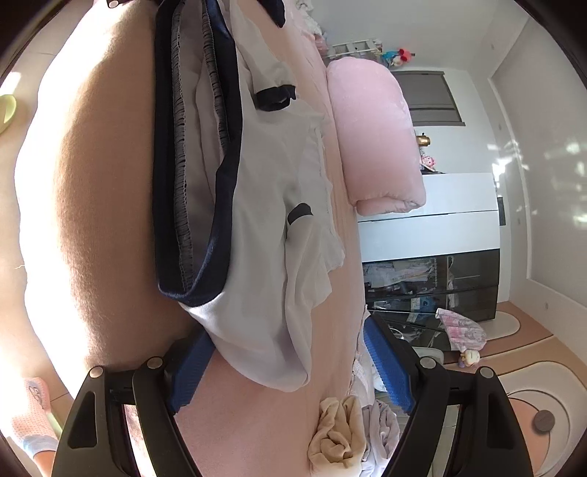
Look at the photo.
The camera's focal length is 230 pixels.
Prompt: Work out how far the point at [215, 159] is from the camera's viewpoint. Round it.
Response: 10 cm

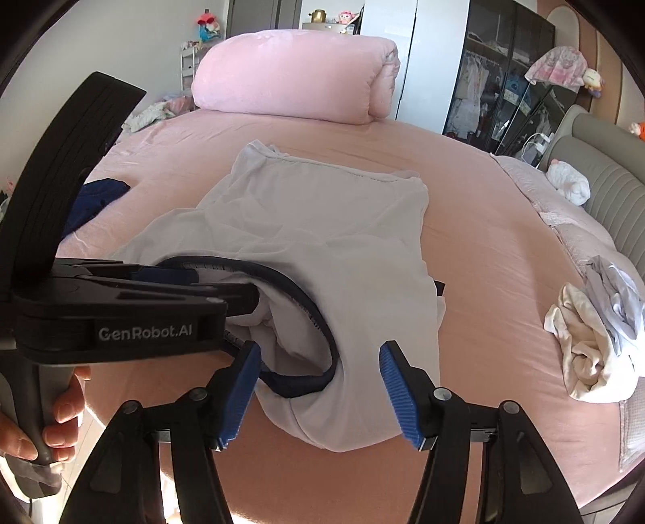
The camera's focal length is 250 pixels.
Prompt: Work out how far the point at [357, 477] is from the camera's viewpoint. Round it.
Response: 12 cm

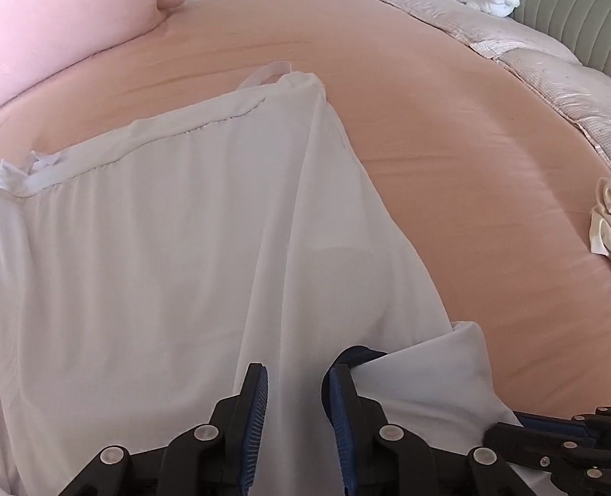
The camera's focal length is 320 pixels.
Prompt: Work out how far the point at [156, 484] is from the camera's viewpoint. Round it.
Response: 5 cm

